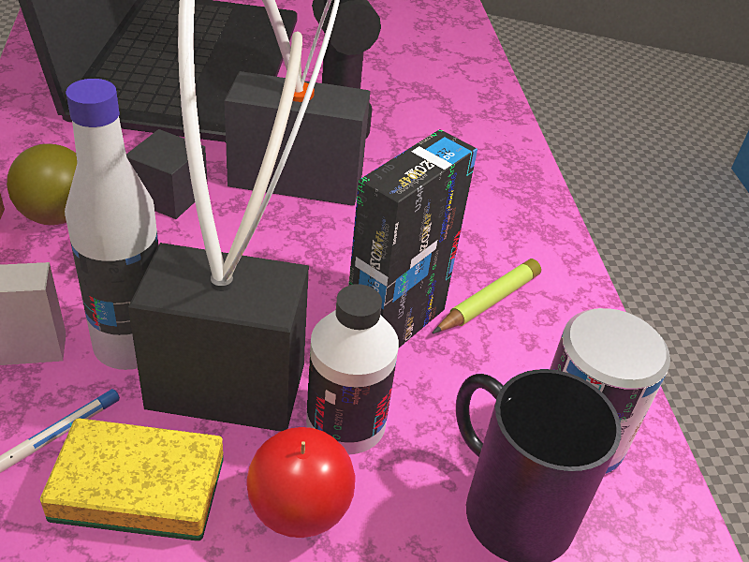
Length of the straight line joining the box at (412, 229) and the bottle at (107, 221)? Tell me briefly. -> Estimated: 211 millimeters.
Tell me if the bottle at (107, 221) is beyond 350 millimeters from the camera. True or false? -> True
How much larger is the depth of the block at (165, 171) than that of the spot at (255, 439)? Tell me briefly. -> The block at (165, 171) sits 140 millimeters further back.
Does the sponge at (134, 480) or the spot at (324, 29) sit farther from the camera? Tell me briefly. -> The spot at (324, 29) is deeper.
Between the box at (412, 229) and the spot at (276, 32), which is further from where the shot was taken? Tell me briefly. -> The spot at (276, 32) is the farther one.
Please estimate how far the spot at (255, 439) lies from the sponge at (134, 480). Tell me briefly. -> roughly 97 millimeters
Judging from the image, how far is the spot at (324, 29) from the spot at (159, 71)? Tell me briefly. -> About 240 millimeters.
